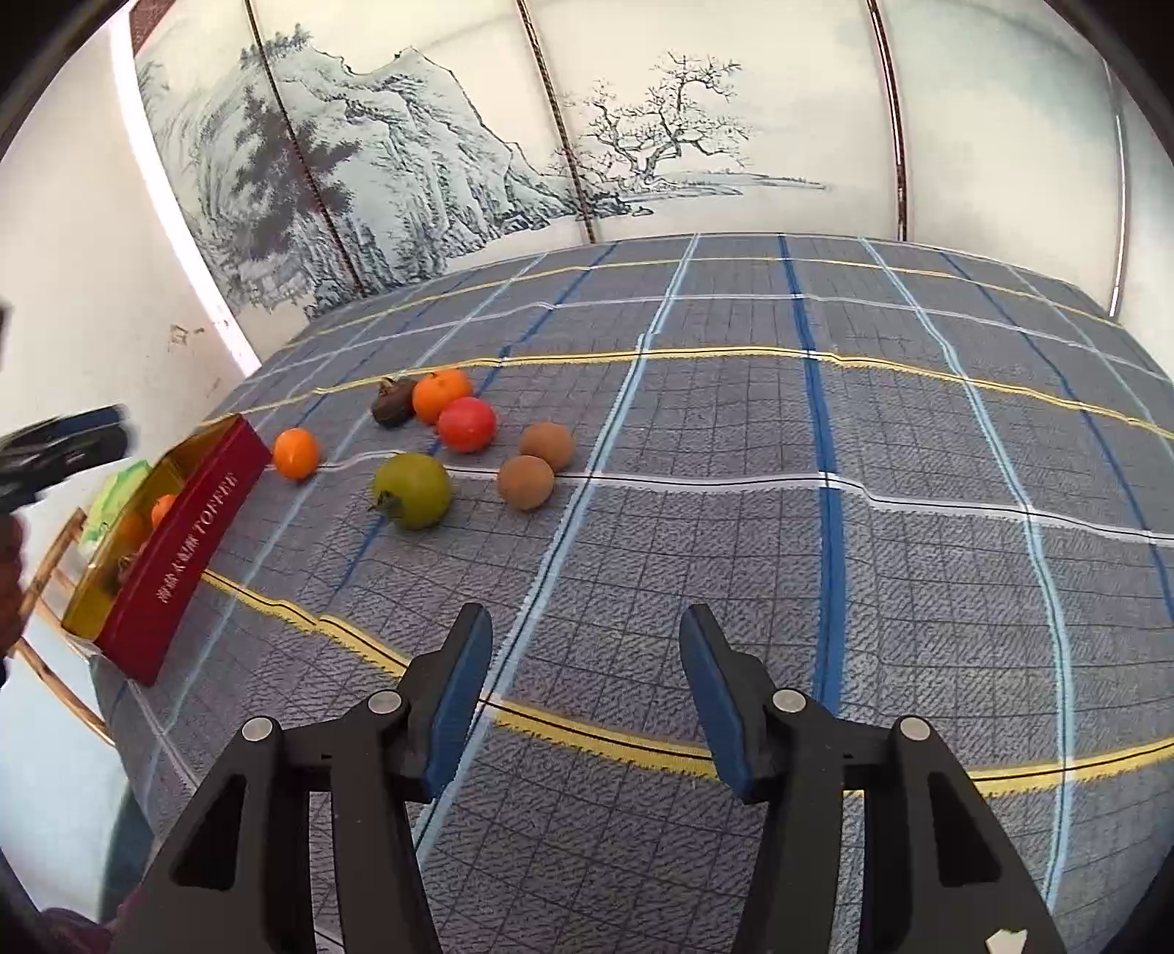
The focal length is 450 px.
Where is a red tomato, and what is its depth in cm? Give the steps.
Pixel: (467, 425)
Endpoints: (454, 450), (479, 399)
Size in pixels = √((479 - 454)² + (450 - 399)²) = 57 px
Actual size ≈ 3.1 cm
Distance = focal length × actual size / size in pixels = 450 × 3.1 / 57 = 24.5 cm
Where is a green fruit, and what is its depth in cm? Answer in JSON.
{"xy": [409, 488], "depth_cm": 18.8}
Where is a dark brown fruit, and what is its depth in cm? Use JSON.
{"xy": [393, 405], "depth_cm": 28.0}
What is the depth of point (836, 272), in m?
0.327
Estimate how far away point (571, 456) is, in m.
0.218
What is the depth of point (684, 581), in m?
0.156
